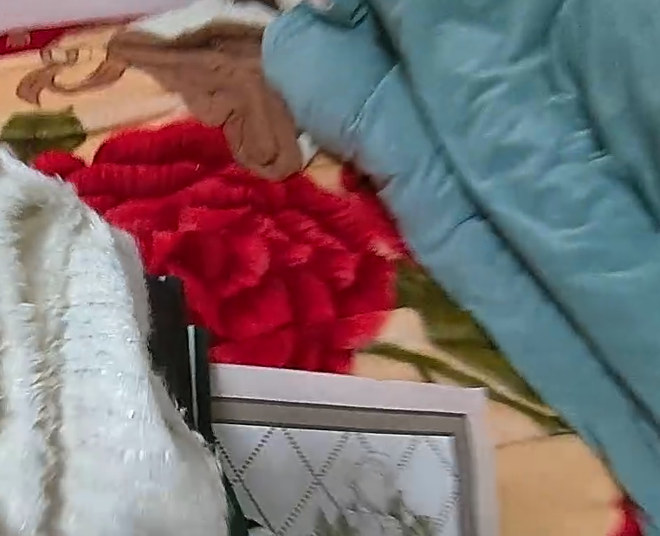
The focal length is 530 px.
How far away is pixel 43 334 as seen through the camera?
28.4 centimetres

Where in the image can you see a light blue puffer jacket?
[594,200]

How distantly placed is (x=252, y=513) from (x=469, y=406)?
0.27m

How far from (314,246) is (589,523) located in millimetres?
453

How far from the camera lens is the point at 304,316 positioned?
0.58 meters

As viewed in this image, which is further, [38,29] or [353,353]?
[38,29]

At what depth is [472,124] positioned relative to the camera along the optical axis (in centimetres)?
53.7

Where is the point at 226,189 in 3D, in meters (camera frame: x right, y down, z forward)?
(-0.124, -0.100, 0.651)

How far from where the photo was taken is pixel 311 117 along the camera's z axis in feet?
1.96

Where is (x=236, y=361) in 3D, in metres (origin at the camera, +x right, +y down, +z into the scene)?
(-0.095, 0.095, 0.528)

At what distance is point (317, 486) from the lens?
1.546 feet

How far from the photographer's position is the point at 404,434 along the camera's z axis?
526 millimetres

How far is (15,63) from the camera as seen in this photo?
0.78 meters

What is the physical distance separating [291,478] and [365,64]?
452 mm

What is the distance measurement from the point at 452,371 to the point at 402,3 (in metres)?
0.42

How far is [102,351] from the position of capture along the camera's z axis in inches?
11.35

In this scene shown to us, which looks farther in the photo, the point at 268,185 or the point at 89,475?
the point at 268,185
